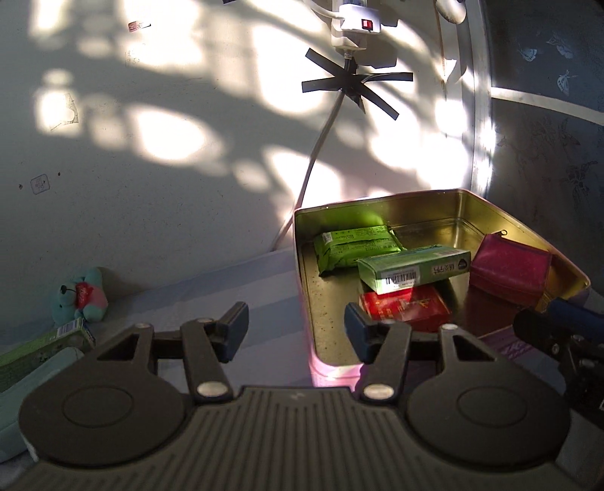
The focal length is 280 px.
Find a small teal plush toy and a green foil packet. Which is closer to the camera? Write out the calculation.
Small teal plush toy: pixel (81, 298), depth ≈ 31.1 cm
Green foil packet: pixel (356, 249), depth ≈ 37.5 cm
Comparison: 31.1 < 37.5
Closer: small teal plush toy
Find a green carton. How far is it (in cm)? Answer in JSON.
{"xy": [413, 266], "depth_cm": 28.1}
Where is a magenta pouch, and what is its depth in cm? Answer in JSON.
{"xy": [509, 268], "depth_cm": 24.4}
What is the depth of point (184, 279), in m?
0.414
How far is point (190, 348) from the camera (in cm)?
8.0
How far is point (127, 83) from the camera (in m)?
0.276
